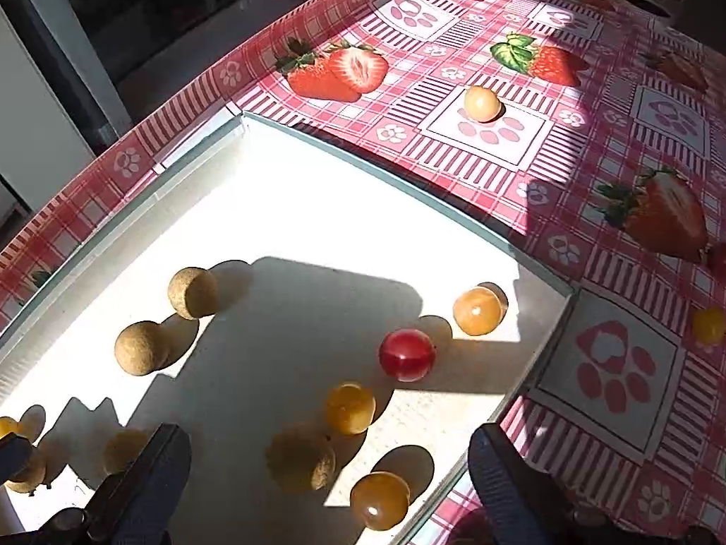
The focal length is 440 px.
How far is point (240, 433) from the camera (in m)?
0.180
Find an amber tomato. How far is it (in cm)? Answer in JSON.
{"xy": [379, 500], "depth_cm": 13.8}
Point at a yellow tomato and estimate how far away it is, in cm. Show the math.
Pixel: (350, 409)
Opposite edges: (351, 383), (351, 435)
Span in pixels = 435 - 383 = 52 px
Physical span ~ 2.0 cm
Depth = focal length * physical span / span in pixels = 440 * 2.0 / 52 = 16.9 cm
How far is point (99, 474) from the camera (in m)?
0.177
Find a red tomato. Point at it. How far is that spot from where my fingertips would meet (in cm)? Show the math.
Where the fingertips would meet: at (330, 437), depth ~ 12.9 cm
Red tomato: at (406, 356), depth ~ 16.7 cm
Forward = object depth - fingertip depth = 16.7 - 12.9 = 3.8 cm
Right of the fingertips ~ 3.0 cm
Down from the fingertips ~ -2.1 cm
Distance = sqrt(forward**2 + right**2 + down**2) = sqrt(3.8**2 + 3.0**2 + (-2.1)**2) = 5.3 cm
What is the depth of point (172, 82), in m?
1.377
